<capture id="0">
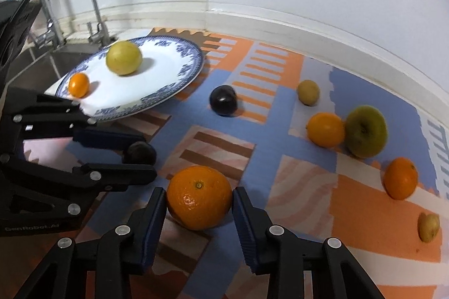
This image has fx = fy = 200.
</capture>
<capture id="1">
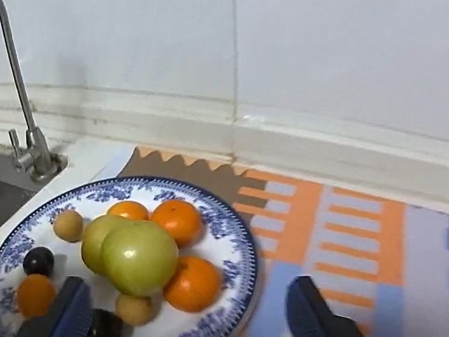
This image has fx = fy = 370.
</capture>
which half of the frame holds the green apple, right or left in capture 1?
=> Left.
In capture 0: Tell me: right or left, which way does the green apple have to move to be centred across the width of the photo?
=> Left.
